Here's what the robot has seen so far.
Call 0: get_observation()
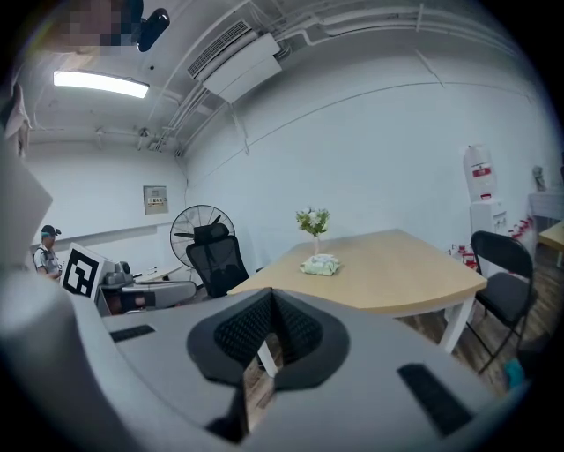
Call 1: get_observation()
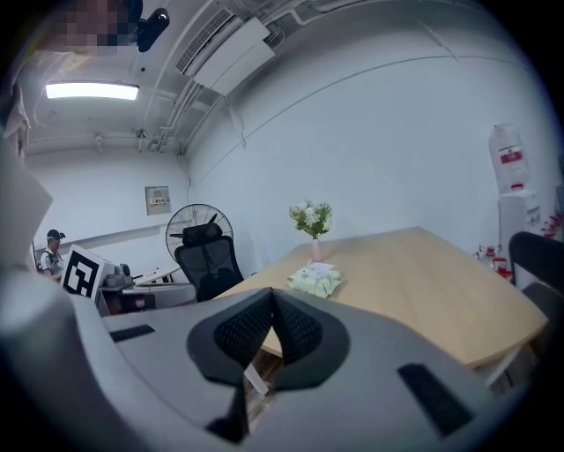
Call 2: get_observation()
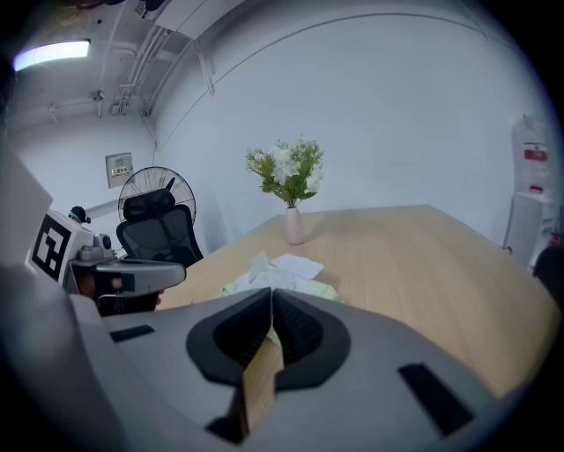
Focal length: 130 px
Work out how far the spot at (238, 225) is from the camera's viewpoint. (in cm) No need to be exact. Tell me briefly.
Maybe 125 cm.

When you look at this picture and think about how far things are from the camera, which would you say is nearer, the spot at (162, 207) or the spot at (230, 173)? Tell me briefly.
The spot at (162, 207) is the nearer one.

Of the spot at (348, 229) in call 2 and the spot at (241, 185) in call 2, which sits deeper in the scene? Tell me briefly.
Probably the spot at (241, 185) in call 2.

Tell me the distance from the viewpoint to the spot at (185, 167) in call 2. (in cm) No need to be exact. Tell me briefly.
About 139 cm.

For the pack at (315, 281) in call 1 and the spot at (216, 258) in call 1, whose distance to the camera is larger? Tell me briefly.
The spot at (216, 258) in call 1 sits farther back.

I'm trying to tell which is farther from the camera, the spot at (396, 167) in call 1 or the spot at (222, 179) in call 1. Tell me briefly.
Looks like the spot at (222, 179) in call 1.

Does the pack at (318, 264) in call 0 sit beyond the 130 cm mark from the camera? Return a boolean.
False

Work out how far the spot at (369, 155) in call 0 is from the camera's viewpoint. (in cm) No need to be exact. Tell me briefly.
Looks like 99 cm.

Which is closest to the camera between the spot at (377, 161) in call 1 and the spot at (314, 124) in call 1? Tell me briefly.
It's the spot at (377, 161) in call 1.

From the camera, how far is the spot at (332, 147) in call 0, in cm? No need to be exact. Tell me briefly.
About 114 cm.

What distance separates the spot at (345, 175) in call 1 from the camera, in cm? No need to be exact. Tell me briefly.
Maybe 95 cm.

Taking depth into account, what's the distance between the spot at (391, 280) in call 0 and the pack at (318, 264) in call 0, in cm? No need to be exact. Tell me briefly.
I get 30 cm.

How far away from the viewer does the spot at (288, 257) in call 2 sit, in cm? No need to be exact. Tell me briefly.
It's 27 cm away.

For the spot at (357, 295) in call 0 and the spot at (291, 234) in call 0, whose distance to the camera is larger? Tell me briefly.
The spot at (291, 234) in call 0, it's more distant.

